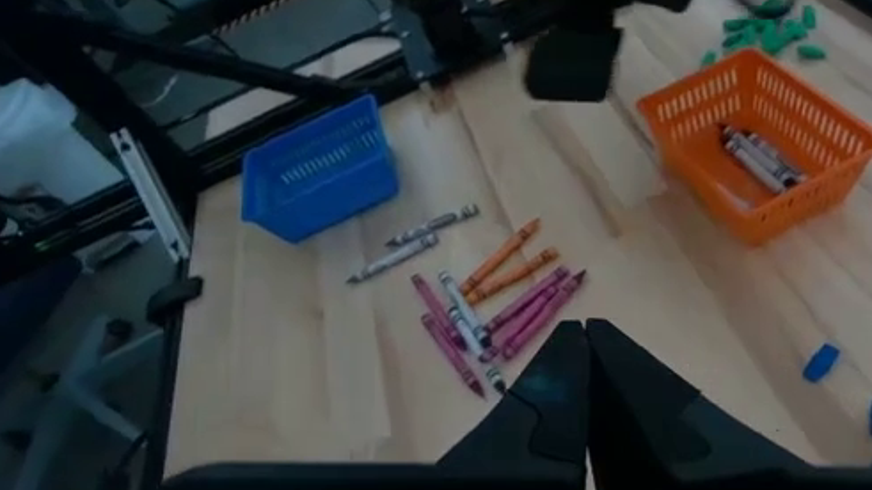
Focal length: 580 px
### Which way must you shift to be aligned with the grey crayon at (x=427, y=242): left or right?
Left

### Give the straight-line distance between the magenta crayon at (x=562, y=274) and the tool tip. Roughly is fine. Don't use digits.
Fourteen inches

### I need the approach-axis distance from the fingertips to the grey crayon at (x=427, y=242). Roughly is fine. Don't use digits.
Sixteen inches

